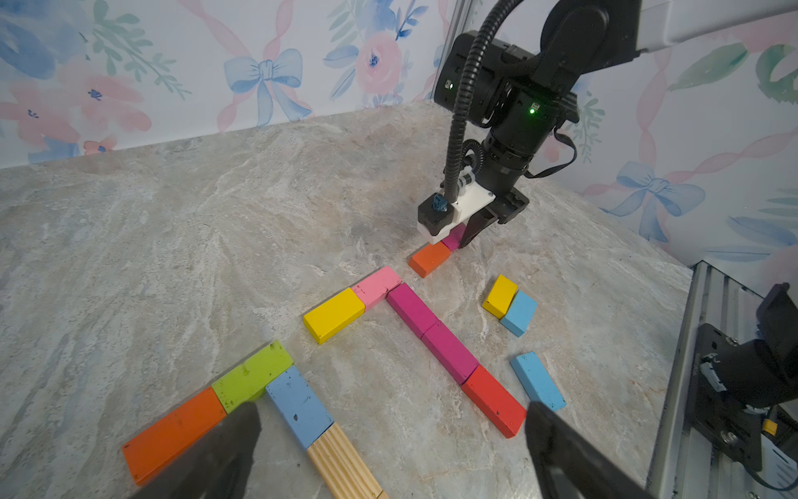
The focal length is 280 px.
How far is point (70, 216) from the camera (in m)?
0.32
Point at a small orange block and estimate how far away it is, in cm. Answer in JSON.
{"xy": [433, 253], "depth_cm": 39.1}
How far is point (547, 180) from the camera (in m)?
0.63
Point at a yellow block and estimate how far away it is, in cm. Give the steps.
Location: (342, 309)
Endpoints: (310, 331), (359, 298)
Apparent span = √((359 − 310)² + (331 − 298)²) = 59 px
Physical span ≈ 6.1 cm
Depth = focal length × physical span ÷ apparent span = 280 × 6.1 ÷ 59 = 28.9 cm
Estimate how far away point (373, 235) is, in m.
0.41
